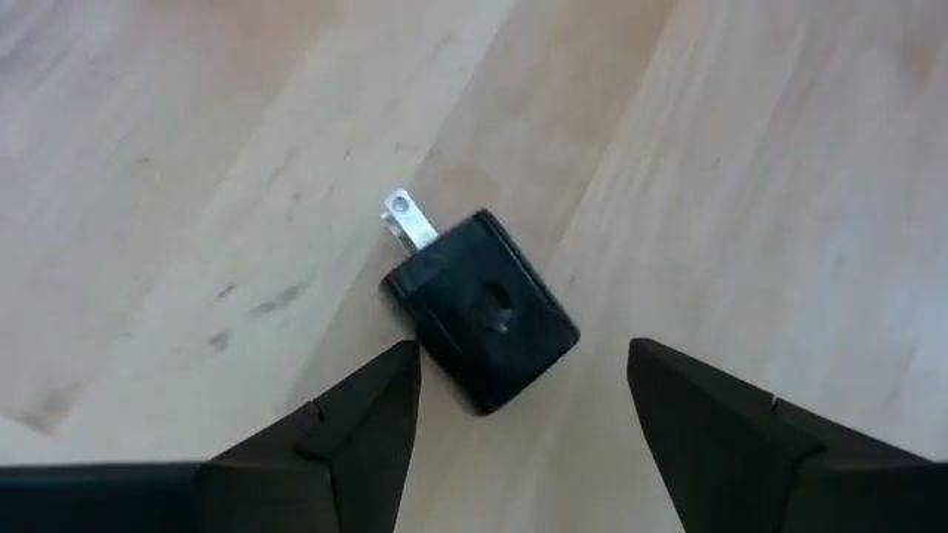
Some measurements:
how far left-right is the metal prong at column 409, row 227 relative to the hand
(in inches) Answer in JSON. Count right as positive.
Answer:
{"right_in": -1}
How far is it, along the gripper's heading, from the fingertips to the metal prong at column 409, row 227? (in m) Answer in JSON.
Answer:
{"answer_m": 0.04}
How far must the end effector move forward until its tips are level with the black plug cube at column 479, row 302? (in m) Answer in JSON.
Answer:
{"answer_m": 0.01}
